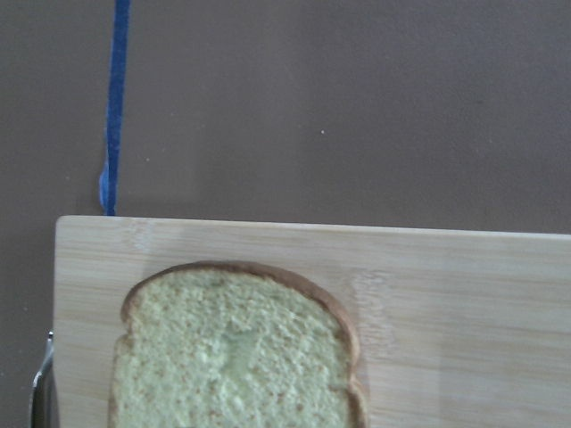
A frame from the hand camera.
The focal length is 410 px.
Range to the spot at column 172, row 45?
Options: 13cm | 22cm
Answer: 22cm
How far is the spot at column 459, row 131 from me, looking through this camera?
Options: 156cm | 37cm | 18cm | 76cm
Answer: 18cm
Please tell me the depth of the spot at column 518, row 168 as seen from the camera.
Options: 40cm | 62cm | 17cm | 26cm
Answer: 17cm
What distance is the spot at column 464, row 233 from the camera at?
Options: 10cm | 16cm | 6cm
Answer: 16cm
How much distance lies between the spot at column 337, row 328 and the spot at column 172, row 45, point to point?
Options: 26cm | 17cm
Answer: 17cm
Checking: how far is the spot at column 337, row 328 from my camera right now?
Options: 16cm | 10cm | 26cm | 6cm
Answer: 16cm
